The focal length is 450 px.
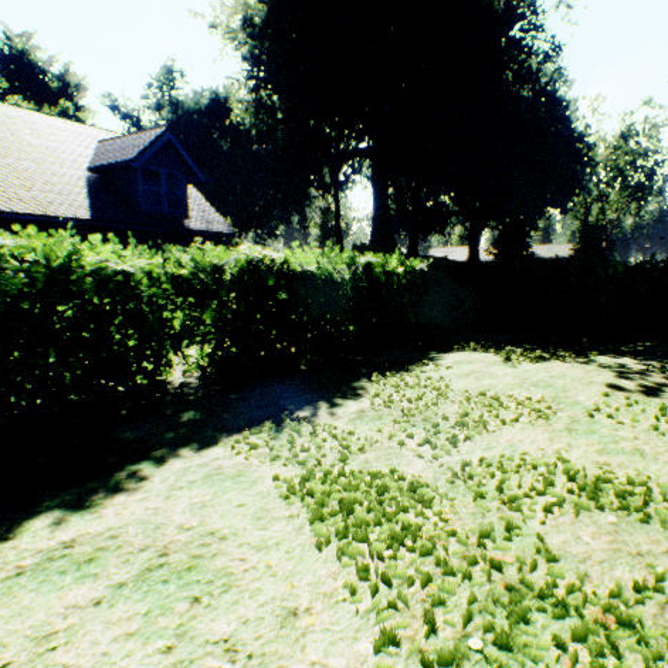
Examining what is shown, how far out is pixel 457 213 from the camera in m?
57.4

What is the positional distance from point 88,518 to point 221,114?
6272 centimetres

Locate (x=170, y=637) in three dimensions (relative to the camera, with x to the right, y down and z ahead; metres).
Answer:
(-0.88, 1.68, 2.51)

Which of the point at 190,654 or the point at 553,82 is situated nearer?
the point at 190,654

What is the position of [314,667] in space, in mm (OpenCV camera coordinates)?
(-92, 1687, 2225)

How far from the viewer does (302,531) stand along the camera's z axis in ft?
11.4

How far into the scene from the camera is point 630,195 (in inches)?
2344

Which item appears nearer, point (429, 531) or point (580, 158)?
point (429, 531)

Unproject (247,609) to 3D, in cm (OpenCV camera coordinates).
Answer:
(-50, 162, 264)

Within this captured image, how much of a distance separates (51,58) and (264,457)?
56.0m

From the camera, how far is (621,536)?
130 inches

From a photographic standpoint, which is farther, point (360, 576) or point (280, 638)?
point (360, 576)

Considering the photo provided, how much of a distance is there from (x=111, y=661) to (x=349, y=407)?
457 centimetres

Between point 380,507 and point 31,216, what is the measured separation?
47.6 ft

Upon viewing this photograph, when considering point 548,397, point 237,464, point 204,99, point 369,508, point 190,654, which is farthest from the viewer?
point 204,99

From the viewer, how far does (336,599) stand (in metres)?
2.67

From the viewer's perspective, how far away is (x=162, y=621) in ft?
8.61

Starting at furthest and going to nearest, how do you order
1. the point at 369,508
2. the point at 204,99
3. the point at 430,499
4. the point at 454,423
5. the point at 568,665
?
the point at 204,99, the point at 454,423, the point at 430,499, the point at 369,508, the point at 568,665

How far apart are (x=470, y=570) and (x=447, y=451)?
8.23 feet

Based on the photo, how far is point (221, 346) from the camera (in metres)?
7.62

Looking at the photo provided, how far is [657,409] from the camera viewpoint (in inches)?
254

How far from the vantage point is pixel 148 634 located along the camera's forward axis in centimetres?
255

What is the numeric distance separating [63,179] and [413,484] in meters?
16.7
